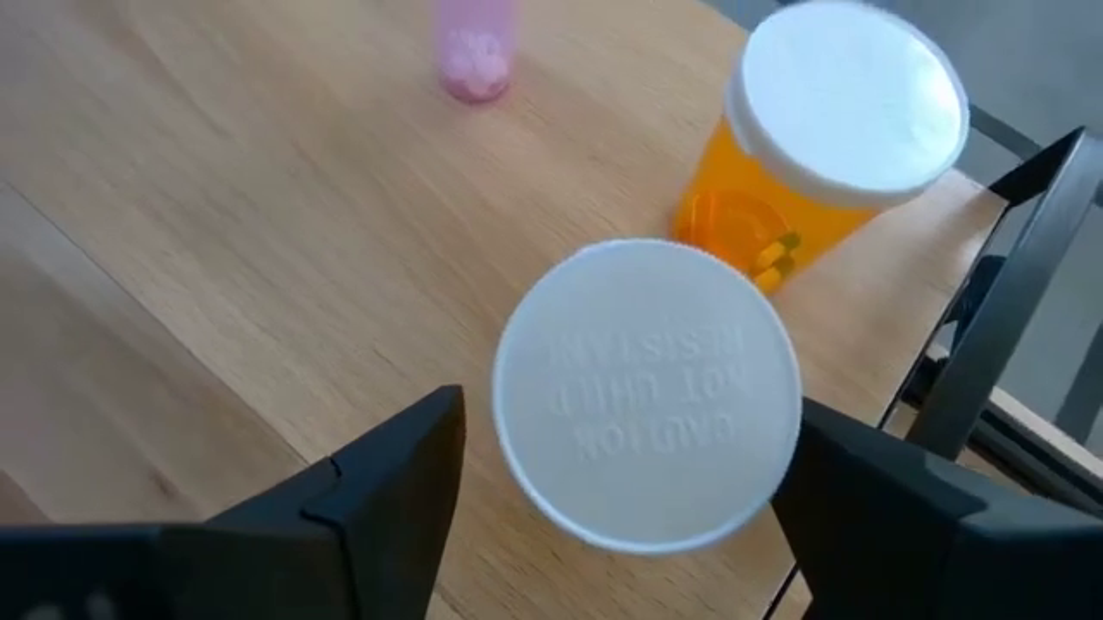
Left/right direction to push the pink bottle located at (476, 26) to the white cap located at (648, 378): right.
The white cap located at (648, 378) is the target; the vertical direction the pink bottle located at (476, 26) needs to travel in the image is down.
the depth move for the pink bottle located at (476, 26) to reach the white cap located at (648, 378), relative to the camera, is closer
